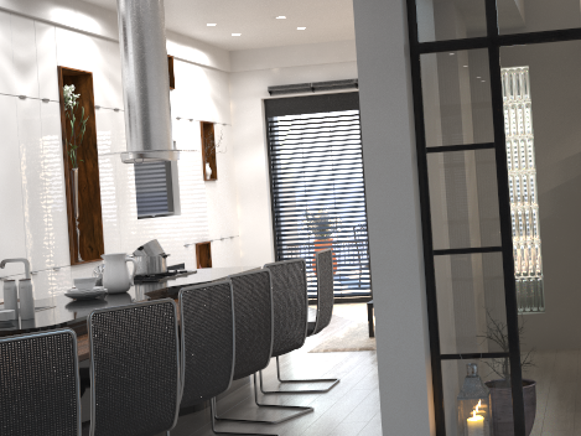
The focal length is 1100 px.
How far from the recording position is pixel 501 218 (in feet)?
17.6

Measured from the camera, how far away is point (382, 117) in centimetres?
533

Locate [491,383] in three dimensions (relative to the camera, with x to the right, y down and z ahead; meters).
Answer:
(1.00, 0.82, 5.43)

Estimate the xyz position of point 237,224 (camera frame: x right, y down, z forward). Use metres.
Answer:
(-0.68, 0.09, 14.30)

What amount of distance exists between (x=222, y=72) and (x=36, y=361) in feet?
34.0

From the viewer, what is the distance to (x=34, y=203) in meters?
9.25

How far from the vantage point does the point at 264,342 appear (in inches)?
257

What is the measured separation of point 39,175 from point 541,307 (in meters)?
4.37

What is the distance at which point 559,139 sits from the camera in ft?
29.6

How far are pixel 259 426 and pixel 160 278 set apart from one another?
5.68ft

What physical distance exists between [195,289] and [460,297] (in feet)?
4.39

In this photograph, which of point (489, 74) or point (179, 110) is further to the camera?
point (179, 110)

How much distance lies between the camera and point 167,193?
12.3m

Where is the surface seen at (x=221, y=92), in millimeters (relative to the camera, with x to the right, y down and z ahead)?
(-873, -1596, 13991)

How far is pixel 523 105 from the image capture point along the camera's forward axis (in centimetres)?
917

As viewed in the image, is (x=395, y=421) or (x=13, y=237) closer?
(x=395, y=421)

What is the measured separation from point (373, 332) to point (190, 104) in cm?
390

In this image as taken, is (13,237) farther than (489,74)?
Yes

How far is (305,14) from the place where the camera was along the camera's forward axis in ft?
38.2

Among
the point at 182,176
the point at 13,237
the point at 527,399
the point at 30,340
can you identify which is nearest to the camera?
the point at 30,340

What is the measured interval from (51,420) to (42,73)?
5.96m

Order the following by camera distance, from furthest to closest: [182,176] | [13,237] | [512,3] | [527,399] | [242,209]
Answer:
[242,209], [182,176], [13,237], [527,399], [512,3]

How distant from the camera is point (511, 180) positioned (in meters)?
9.23
